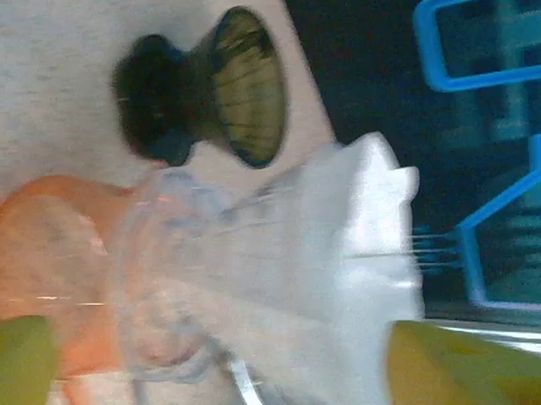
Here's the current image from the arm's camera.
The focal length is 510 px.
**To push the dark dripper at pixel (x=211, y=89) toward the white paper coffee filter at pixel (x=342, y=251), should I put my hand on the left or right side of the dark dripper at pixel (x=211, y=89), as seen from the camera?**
Left.

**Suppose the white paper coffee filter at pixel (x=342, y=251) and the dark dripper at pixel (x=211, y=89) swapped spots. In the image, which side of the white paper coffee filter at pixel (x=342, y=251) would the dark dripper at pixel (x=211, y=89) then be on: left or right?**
Right.

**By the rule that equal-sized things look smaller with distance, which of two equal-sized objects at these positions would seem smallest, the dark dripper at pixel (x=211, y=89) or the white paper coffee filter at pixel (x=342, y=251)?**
The dark dripper.

